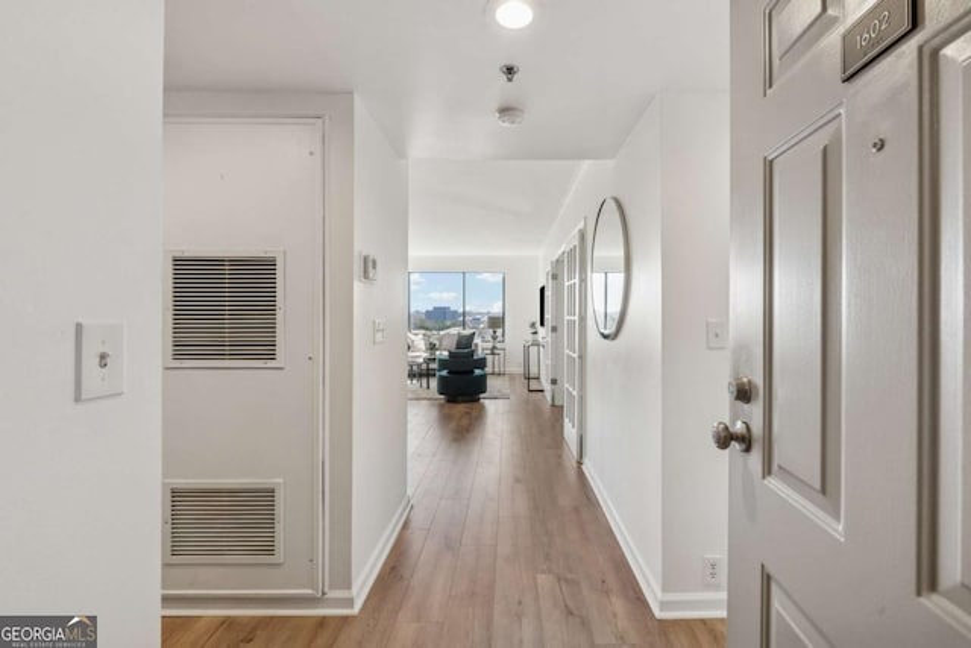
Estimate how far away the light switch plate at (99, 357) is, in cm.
68.2
